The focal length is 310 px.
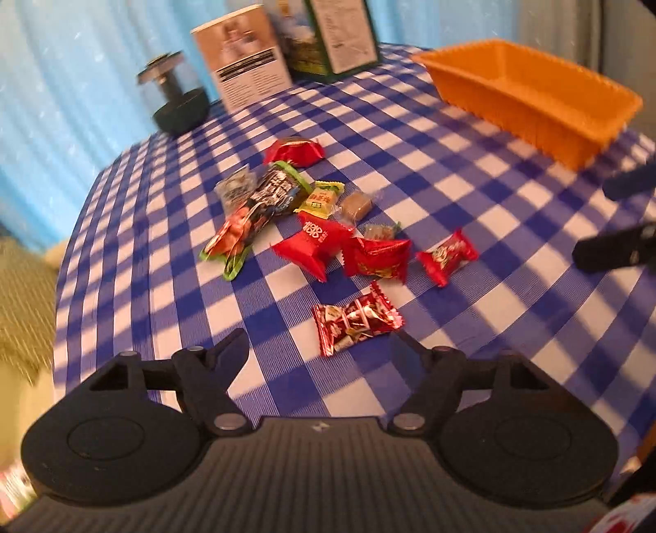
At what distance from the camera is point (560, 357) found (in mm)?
138

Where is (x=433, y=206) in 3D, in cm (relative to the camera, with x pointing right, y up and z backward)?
(9.5, 4.4, -24.1)

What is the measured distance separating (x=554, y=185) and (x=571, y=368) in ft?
0.572

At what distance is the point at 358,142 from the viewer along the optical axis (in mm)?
328

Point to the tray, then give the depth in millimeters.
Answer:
(512, 106), 237 millimeters

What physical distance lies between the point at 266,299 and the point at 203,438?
0.174 meters

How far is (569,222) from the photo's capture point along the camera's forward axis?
190mm

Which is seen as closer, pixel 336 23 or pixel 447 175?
pixel 447 175

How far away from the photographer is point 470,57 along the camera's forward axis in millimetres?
339

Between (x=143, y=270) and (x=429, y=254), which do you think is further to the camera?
(x=143, y=270)

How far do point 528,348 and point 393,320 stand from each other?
0.089 metres

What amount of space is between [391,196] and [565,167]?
0.193m

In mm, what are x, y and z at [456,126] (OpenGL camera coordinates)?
(159, 156, -308)

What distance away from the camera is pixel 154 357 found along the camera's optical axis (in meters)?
0.216

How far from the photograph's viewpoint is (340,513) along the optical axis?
0.037 meters

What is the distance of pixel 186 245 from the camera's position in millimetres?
293

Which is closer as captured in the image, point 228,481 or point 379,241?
point 228,481

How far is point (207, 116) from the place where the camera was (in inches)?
21.04
